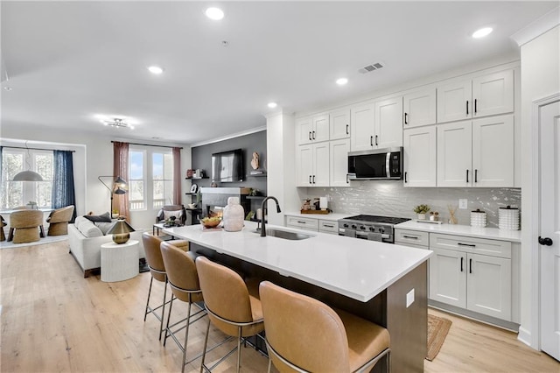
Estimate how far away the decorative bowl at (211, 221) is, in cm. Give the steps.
Endpoints: (201, 223), (221, 220)
Physical size ≈ 20.7 cm
Size in the image = √((221 − 201)² + (223 − 220)²) = 20 px
Focal length ≈ 260 px
Depth = focal length × physical size ÷ size in the image = 260 × 20.7 ÷ 20 = 269.1 cm
